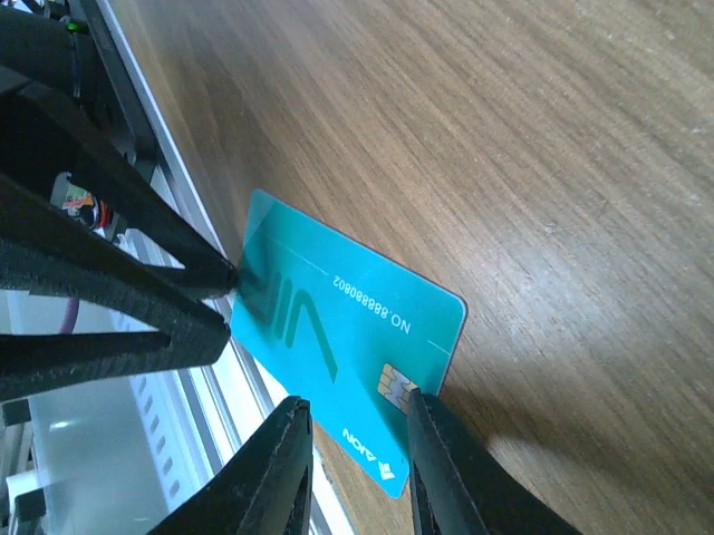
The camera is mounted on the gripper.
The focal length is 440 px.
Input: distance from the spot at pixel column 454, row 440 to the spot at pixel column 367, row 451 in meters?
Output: 0.047 metres
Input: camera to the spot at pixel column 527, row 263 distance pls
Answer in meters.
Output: 0.079 metres
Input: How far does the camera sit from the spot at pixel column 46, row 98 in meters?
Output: 0.121 metres
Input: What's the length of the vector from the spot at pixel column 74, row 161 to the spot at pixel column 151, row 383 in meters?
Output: 0.132 metres
